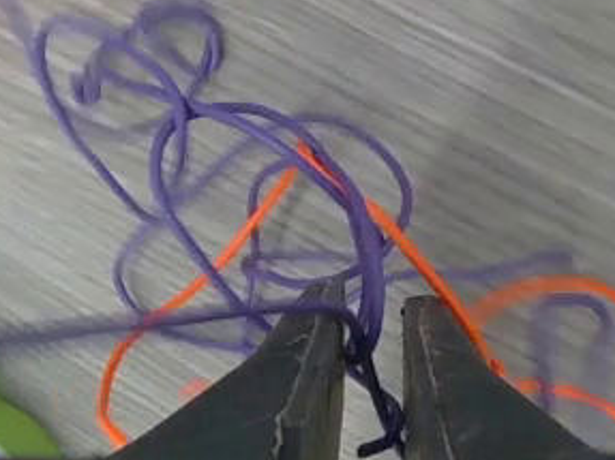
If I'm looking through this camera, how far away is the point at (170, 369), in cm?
22.0 centimetres
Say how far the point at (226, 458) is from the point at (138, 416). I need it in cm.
14.8 centimetres
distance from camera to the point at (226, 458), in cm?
8.2 centimetres
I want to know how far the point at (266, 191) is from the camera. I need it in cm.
21.3 centimetres
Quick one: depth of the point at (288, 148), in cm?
21.1 centimetres
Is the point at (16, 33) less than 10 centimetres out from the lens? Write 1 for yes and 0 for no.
0
